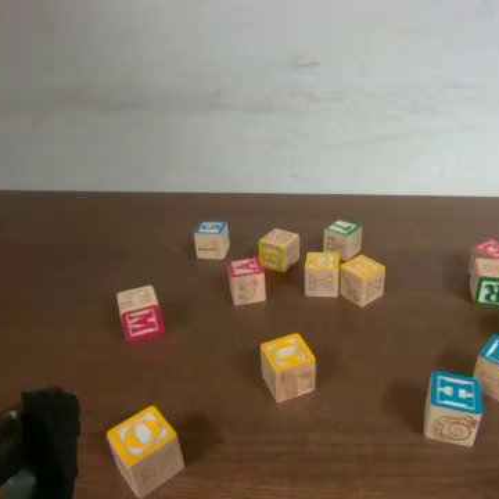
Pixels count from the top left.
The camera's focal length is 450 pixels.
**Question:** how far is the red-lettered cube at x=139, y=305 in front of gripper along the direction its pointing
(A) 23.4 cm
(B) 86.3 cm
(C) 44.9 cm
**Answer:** A

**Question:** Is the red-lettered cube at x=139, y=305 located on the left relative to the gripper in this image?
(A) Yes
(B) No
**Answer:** A

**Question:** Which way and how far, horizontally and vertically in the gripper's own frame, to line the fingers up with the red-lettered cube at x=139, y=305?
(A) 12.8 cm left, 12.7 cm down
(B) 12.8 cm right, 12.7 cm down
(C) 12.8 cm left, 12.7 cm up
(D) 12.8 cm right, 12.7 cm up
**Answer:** A

